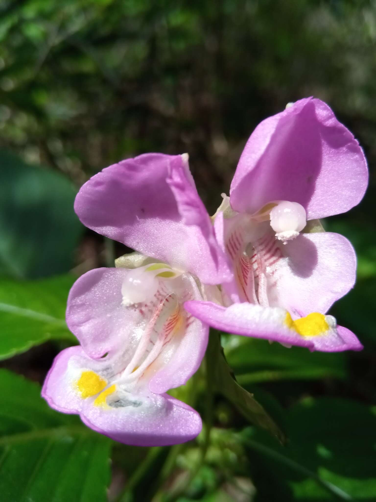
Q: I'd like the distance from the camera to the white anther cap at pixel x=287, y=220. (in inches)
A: 2.6 inches
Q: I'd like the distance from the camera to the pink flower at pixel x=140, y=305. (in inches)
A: 2.8 inches
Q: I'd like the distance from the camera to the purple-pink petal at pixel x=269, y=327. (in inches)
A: 2.3 inches
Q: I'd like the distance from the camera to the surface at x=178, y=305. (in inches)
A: 2.8 inches
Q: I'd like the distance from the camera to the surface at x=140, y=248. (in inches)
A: 2.8 inches
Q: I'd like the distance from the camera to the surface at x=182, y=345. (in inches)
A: 2.7 inches
